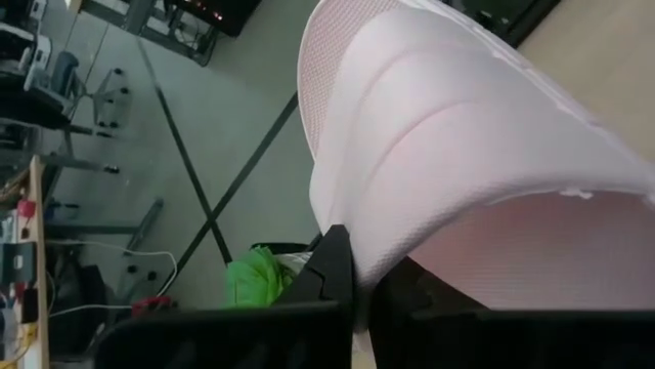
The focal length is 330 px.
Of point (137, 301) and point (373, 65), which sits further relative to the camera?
point (137, 301)

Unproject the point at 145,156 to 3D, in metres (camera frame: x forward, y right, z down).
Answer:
(2.805, -1.572, -0.267)

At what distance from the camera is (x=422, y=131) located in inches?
3.65

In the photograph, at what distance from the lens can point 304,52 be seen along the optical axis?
6.07 inches

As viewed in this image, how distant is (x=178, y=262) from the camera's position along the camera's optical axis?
2.269 metres

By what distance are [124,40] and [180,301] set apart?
9.428 ft

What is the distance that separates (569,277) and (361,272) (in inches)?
3.98

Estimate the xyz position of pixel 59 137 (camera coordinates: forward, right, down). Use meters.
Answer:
(3.158, -2.609, -0.480)

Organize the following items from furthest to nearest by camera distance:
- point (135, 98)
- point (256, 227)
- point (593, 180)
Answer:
point (135, 98)
point (256, 227)
point (593, 180)

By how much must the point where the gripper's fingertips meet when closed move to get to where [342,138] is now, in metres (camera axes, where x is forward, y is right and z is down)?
(0.024, -0.005, -0.039)

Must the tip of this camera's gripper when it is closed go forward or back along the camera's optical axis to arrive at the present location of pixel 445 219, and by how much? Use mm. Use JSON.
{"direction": "back", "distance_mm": 34}

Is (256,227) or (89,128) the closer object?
(256,227)

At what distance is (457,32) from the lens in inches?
4.59

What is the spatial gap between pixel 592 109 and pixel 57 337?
2519mm

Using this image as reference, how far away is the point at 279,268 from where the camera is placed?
334 mm

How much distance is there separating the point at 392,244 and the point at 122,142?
369.7 cm

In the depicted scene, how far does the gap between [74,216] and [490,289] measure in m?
4.650

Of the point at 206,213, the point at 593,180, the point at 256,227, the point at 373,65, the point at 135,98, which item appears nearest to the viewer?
the point at 593,180

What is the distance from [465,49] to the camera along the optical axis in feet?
0.357

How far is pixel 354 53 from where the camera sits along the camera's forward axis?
0.130 m

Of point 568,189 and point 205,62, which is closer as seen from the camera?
point 568,189

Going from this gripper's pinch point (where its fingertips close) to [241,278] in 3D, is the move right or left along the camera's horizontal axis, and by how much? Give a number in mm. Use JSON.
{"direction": "left", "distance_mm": 102}

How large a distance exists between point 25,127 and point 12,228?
1791 mm

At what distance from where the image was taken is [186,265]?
221.6 cm

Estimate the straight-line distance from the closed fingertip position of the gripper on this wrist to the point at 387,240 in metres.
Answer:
0.032

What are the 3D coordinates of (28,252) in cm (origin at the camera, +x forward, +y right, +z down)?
(168.1, -155.1, 33.3)

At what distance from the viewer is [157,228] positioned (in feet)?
8.264
